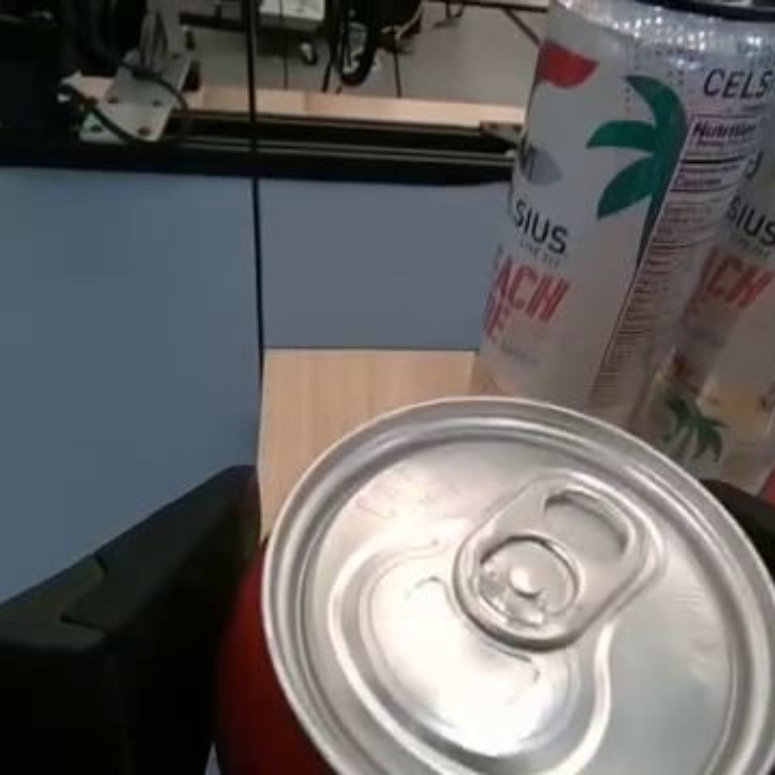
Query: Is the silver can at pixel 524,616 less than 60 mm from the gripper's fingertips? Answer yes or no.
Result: Yes
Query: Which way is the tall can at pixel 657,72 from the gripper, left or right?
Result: Right
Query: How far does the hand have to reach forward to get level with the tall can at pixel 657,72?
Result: About 6.4 cm
